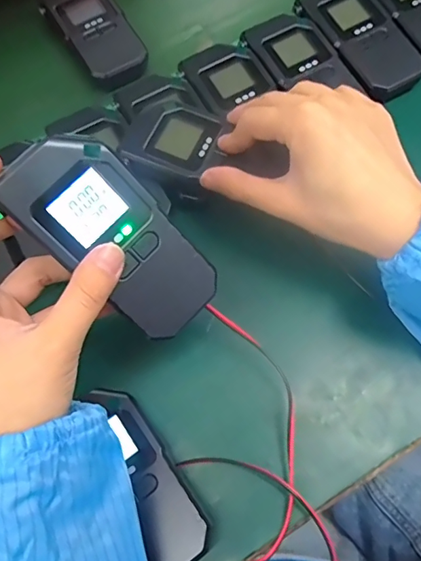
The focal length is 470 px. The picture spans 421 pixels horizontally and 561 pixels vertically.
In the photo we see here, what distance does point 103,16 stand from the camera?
1.359 ft

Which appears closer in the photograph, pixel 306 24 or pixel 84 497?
pixel 84 497

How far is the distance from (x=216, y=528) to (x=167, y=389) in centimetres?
9.2

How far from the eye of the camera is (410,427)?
30.0 centimetres

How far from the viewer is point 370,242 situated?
0.273m

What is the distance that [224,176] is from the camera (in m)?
0.306

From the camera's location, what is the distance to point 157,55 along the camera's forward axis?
42.4 centimetres

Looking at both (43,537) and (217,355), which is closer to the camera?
(43,537)

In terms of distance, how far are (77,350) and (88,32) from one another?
31.4 cm

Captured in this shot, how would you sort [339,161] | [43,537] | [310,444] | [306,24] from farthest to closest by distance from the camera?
[306,24] > [310,444] > [339,161] > [43,537]

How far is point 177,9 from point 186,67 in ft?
0.606

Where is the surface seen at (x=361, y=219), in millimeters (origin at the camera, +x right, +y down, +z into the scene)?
(86, -35, 267)

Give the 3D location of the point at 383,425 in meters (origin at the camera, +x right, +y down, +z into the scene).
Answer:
(0.113, 0.094, 0.300)

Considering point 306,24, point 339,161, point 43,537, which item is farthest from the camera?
point 306,24

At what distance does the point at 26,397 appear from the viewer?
0.679 feet

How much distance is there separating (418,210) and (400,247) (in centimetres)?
2.3

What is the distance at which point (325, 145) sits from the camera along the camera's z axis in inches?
10.26

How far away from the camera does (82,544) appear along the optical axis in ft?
0.693

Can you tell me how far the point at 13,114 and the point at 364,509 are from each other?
1.562ft

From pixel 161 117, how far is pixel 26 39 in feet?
0.632

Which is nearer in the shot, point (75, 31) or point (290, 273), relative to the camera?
point (290, 273)

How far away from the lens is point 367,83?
37.6 cm

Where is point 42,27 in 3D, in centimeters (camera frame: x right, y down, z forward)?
(-15.3, -23.1, 43.2)
